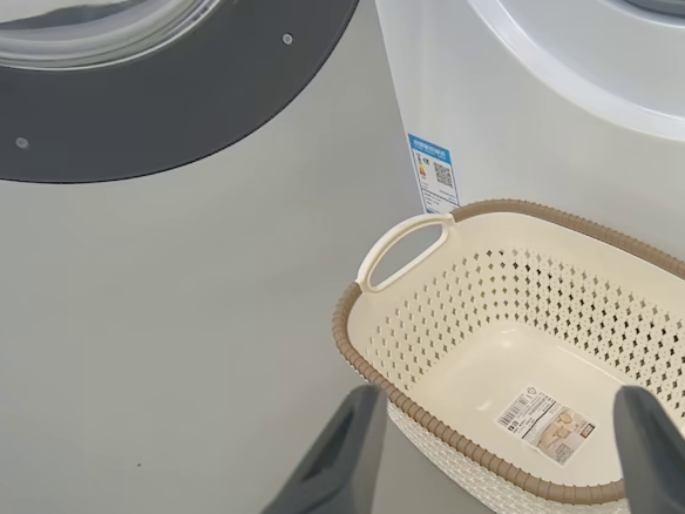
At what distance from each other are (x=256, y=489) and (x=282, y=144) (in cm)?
57.1

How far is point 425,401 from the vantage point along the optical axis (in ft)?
1.677

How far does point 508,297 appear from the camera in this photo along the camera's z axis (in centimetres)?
53.2

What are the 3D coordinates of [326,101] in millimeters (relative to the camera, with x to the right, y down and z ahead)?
(-21, -258, 1016)

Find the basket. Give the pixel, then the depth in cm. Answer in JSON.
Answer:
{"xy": [621, 241], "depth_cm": 41.6}

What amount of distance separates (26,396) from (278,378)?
27.1 cm

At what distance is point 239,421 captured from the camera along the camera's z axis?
0.555 metres

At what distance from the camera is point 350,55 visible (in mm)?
1116

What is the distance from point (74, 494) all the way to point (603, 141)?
536 mm

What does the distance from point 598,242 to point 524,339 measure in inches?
5.40

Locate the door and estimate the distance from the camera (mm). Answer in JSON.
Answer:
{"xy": [81, 122], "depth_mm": 437}

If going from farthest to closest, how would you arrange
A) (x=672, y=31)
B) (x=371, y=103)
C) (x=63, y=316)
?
1. (x=371, y=103)
2. (x=63, y=316)
3. (x=672, y=31)

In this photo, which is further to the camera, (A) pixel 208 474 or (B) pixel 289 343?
(B) pixel 289 343

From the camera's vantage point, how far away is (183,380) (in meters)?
0.617

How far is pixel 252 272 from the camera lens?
28.33 inches

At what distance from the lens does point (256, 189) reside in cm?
85.6

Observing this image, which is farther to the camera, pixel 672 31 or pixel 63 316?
pixel 63 316

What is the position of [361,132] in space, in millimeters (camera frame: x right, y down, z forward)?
(32, -189, 906)

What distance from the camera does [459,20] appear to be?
1.525 ft
